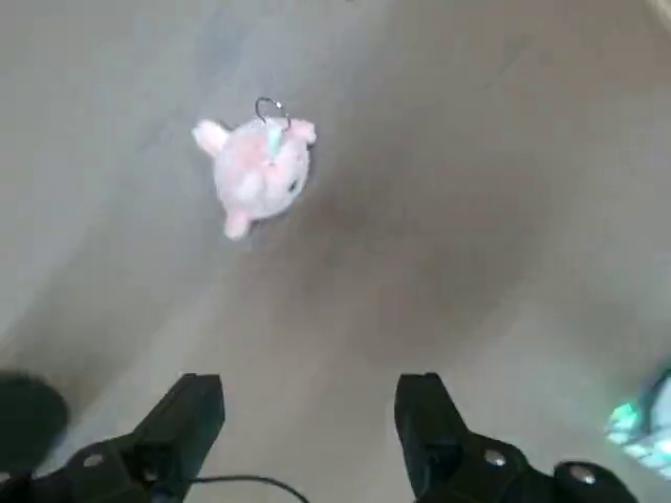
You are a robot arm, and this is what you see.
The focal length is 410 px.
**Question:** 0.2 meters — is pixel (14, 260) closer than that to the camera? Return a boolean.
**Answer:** False

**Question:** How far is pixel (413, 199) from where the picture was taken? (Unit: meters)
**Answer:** 0.386 meters.

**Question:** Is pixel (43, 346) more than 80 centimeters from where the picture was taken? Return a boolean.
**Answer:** False

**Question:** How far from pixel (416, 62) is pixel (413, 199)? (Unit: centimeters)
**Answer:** 12.1 centimeters.

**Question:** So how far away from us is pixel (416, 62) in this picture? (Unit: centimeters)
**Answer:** 35.3 centimeters.

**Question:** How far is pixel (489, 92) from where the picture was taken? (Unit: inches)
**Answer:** 14.6 inches.

